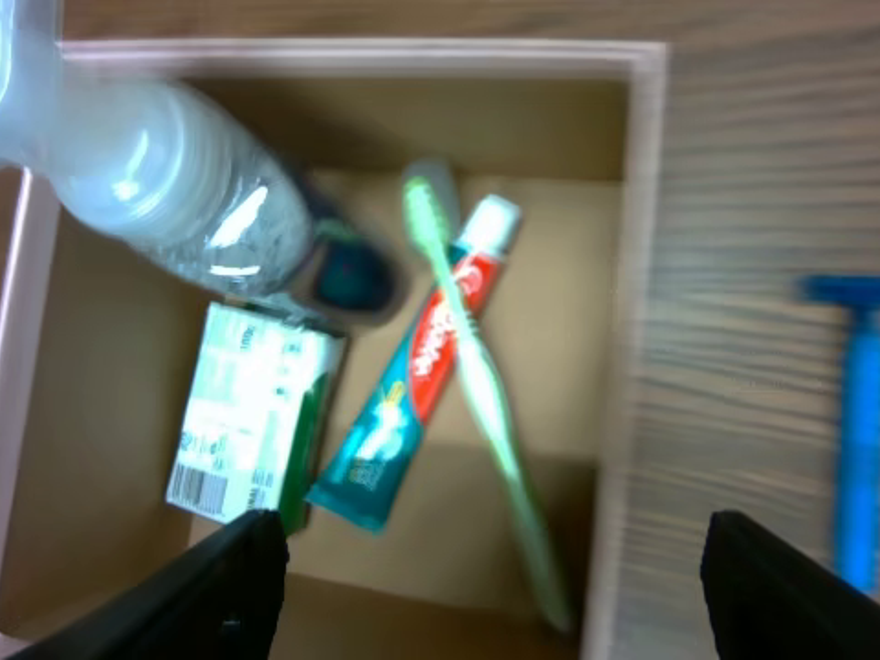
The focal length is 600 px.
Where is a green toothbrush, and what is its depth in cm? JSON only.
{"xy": [426, 219], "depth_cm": 23.3}
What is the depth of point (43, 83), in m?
0.114
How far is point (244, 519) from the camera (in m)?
0.087
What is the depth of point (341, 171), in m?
0.272
